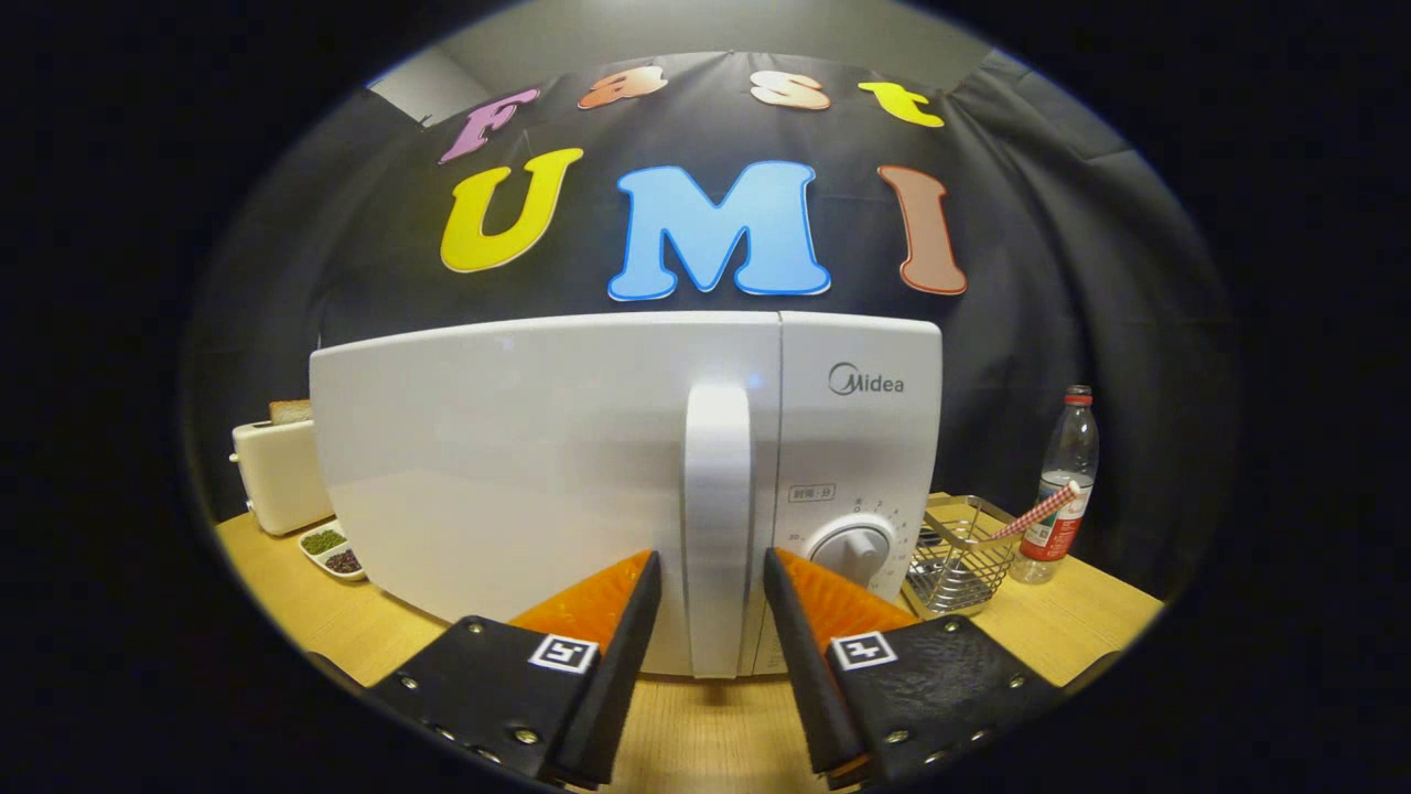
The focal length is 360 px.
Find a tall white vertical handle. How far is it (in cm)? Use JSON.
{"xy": [718, 461], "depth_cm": 10.3}
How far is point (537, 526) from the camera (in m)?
0.136
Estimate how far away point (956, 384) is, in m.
0.496
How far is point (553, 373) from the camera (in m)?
0.126
